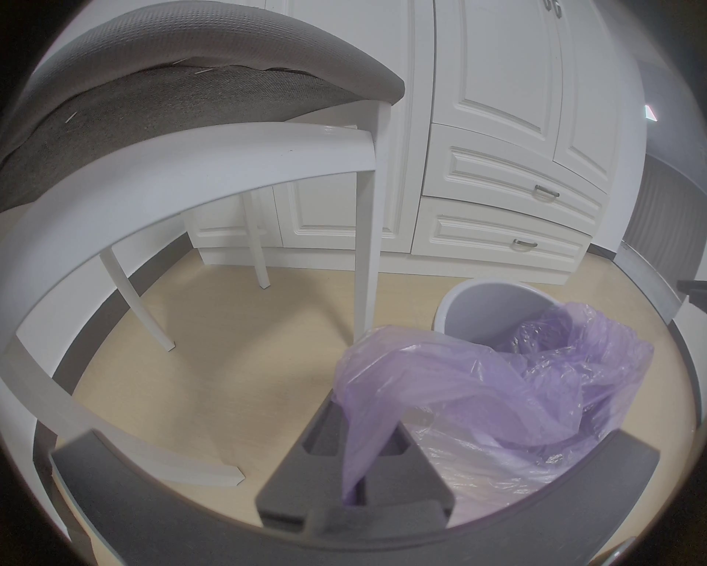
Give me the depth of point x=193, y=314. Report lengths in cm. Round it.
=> Roughly 46 cm.
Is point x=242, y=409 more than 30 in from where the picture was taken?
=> Nope
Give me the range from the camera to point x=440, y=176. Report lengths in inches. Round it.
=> 16 in from the camera.
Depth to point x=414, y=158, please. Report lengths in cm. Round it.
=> Looks like 40 cm.
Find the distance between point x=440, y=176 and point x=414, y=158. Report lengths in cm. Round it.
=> It's about 8 cm.
